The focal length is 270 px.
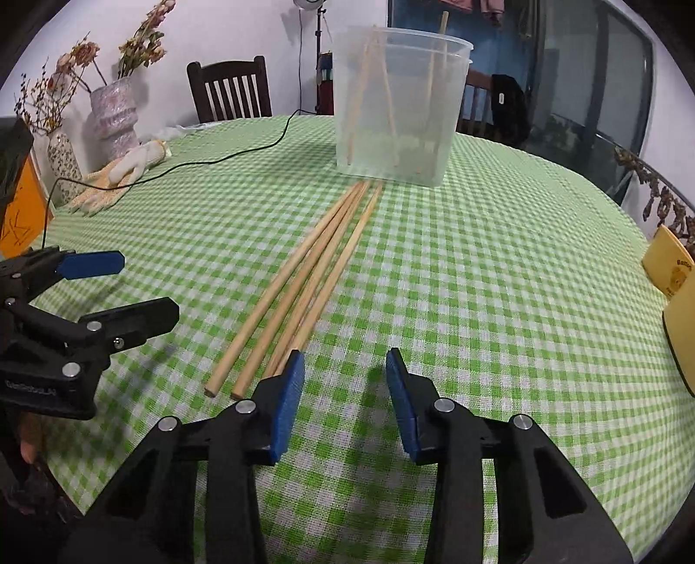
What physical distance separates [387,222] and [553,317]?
0.155 meters

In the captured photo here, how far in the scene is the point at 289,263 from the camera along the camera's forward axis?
6.90 inches

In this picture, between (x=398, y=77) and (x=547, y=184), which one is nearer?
(x=398, y=77)

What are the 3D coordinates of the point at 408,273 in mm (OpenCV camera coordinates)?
(42, -9, 178)

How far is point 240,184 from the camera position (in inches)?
10.91

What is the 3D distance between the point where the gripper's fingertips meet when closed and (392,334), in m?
0.030

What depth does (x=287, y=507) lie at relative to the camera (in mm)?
81

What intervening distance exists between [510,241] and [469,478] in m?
0.223

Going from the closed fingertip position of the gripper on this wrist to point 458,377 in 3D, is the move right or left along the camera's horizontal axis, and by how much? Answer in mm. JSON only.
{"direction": "right", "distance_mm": 57}

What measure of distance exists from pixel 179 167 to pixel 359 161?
30.2 cm

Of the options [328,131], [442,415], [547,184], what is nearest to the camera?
[442,415]

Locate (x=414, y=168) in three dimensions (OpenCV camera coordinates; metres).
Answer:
(0.077, -0.132, 0.271)

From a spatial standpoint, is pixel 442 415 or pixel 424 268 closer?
pixel 442 415

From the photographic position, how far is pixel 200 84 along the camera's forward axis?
550 mm

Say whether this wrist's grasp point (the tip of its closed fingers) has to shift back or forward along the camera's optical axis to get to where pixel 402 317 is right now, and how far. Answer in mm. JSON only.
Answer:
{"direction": "forward", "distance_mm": 22}

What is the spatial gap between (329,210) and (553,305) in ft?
0.673

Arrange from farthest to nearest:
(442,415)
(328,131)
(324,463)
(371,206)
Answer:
(328,131)
(371,206)
(324,463)
(442,415)

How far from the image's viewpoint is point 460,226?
0.223 metres

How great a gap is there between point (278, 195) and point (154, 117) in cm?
82.4

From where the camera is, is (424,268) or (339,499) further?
(424,268)

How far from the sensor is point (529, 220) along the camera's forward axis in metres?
0.243

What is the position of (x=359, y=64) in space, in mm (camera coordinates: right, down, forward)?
(14, -219, 196)

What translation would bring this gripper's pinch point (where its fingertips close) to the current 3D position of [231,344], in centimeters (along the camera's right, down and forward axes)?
(-6.2, -0.6, 0.3)

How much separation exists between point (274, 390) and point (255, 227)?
0.162m

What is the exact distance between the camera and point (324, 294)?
159 millimetres

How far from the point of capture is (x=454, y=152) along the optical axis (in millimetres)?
390

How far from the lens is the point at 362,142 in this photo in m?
0.264
